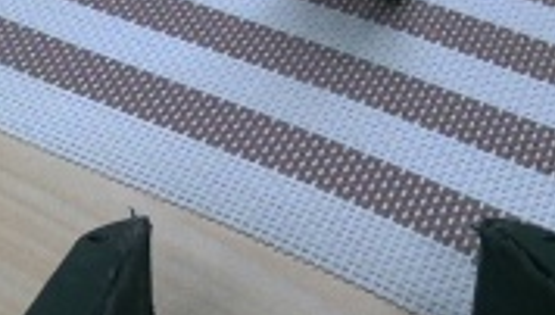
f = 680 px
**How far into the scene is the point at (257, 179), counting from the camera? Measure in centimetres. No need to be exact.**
Approximately 13 cm

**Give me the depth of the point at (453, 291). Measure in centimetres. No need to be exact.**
Approximately 11 cm

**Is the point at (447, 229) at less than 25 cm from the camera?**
Yes

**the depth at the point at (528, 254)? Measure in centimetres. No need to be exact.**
Approximately 8 cm

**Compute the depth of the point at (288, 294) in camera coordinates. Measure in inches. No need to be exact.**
Approximately 4 in

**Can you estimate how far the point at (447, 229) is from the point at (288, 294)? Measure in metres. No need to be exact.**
Approximately 0.03 m

